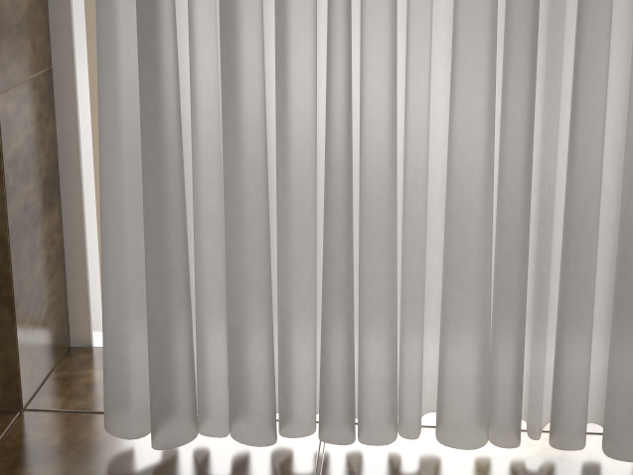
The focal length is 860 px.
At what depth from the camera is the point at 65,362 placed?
1.10 m

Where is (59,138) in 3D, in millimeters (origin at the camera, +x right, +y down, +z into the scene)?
(-306, -118, 1030)

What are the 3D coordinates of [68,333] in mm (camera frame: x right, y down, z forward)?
(-308, 114, 1121)

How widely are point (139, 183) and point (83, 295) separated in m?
0.32

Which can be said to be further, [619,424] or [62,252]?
[62,252]

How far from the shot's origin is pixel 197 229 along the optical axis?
845 mm

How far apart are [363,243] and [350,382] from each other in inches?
5.6

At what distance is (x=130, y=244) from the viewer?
0.85 m

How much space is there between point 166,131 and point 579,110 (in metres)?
0.38

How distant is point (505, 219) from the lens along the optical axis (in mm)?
812

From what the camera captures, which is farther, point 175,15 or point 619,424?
point 619,424

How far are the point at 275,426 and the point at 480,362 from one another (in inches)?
8.4

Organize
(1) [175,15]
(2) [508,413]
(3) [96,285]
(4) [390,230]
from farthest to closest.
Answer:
(3) [96,285]
(2) [508,413]
(4) [390,230]
(1) [175,15]

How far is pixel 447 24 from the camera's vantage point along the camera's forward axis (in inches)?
30.9

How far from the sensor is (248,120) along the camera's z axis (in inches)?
30.8

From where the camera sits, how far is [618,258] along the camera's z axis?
814 millimetres

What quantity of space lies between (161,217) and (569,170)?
384mm

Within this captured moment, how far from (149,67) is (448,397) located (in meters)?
0.43

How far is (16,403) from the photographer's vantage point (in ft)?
3.29

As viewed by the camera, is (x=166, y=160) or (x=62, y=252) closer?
(x=166, y=160)

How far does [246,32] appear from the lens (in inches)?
29.7

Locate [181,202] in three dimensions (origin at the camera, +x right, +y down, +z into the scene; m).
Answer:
(-0.13, -0.03, 0.83)

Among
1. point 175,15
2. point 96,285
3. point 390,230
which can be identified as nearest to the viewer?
point 175,15
